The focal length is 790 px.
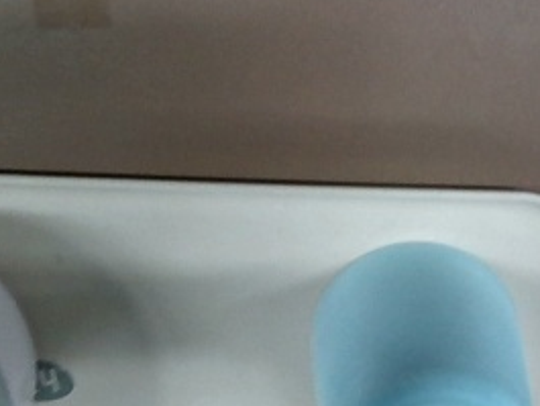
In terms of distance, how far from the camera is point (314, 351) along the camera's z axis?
0.28 meters

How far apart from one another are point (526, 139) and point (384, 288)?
0.235ft

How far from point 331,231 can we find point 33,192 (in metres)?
0.10

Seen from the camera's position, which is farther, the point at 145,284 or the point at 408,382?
the point at 145,284

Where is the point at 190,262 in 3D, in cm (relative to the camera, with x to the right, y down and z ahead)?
(-2.6, 2.0, 28.2)

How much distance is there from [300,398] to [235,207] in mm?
76

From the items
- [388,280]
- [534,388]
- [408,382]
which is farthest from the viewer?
[534,388]

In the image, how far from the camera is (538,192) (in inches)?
10.48

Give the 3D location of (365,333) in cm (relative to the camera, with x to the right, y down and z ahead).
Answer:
(2.8, 3.8, 23.1)

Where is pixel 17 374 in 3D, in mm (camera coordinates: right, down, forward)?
(-76, 53, 260)

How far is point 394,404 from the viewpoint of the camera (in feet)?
0.64

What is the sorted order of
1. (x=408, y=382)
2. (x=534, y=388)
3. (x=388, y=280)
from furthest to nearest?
1. (x=534, y=388)
2. (x=388, y=280)
3. (x=408, y=382)

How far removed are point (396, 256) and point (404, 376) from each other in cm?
7.8

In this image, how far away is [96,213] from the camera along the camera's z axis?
280 millimetres

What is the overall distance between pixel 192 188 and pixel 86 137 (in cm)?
3.8

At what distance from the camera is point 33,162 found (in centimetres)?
27.8

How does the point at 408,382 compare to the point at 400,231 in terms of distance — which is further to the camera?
the point at 400,231

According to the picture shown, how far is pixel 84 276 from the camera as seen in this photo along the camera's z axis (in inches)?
11.27

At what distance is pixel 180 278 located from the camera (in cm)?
28.4

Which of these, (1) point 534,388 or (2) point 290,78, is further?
(1) point 534,388

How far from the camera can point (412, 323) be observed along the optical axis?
224mm

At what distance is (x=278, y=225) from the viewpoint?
276 mm

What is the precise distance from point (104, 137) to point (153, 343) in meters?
0.07
